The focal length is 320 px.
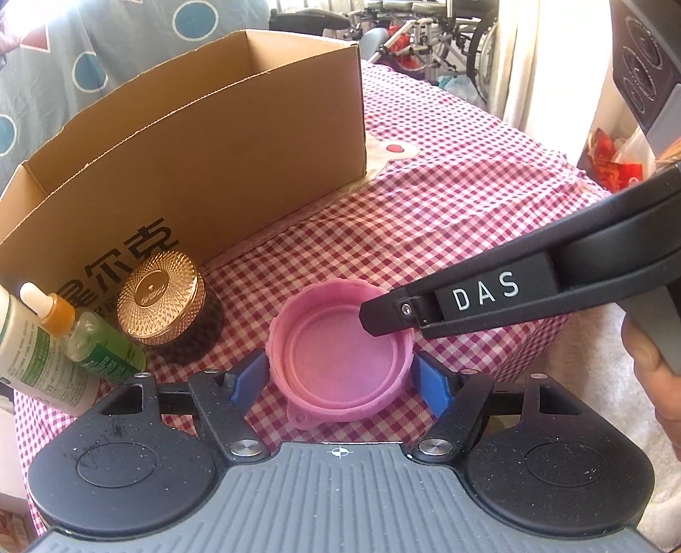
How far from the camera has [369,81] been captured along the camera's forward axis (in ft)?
1.180

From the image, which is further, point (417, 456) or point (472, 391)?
point (472, 391)

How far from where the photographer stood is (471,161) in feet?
0.767

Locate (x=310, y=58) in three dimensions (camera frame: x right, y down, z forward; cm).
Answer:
(-1.7, -12.4, 14.6)

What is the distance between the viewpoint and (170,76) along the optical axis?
9.88 inches

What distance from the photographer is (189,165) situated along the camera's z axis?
15.1 cm

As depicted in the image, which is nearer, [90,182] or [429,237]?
[90,182]

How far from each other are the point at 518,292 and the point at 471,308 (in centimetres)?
1.7

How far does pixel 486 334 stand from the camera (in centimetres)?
15.8

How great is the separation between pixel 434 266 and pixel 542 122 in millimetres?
1086

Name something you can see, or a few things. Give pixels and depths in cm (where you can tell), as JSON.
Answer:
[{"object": "open cardboard box", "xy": [204, 141], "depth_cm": 14.6}, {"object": "checked tablecloth", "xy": [447, 221], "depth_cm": 20.6}, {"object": "green dropper bottle", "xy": [91, 335], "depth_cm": 12.6}, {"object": "pink plastic cup", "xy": [340, 357], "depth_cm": 13.8}, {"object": "gold lid", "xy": [159, 297], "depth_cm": 14.3}, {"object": "white bottle", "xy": [30, 362]}]

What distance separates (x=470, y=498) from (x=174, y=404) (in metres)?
0.084

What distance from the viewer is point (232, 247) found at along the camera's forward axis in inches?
8.29

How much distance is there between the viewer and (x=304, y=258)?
0.655 ft

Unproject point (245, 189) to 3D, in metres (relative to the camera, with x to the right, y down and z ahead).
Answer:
(-0.059, -0.057, 0.186)

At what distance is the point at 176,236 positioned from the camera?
17.7 centimetres

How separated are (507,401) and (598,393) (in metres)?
0.178

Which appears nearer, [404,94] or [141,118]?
[141,118]
